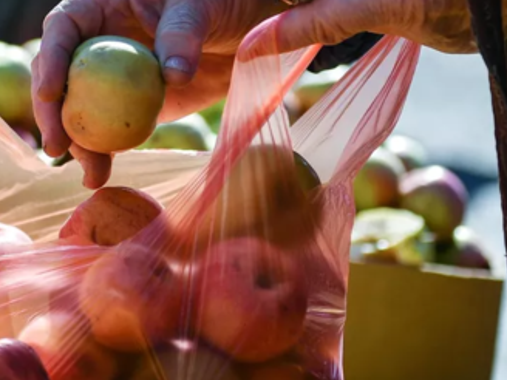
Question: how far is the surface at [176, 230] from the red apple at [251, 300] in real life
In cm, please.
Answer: distance from the red apple at [251, 300] to the surface at [176, 230] is roughly 6.6 cm

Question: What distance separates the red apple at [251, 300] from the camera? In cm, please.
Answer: Looking through the camera, the red apple at [251, 300] is about 112.8 cm away.

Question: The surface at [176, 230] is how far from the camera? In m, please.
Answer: Measured from the camera, the surface at [176, 230] is 1.161 m away.

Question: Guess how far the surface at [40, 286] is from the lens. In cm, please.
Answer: The camera sees the surface at [40, 286] at a depth of 117.0 cm.

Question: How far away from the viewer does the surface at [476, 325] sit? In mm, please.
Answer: Measured from the camera, the surface at [476, 325] is 1518 mm away.

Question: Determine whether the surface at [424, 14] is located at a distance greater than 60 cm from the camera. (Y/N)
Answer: Y

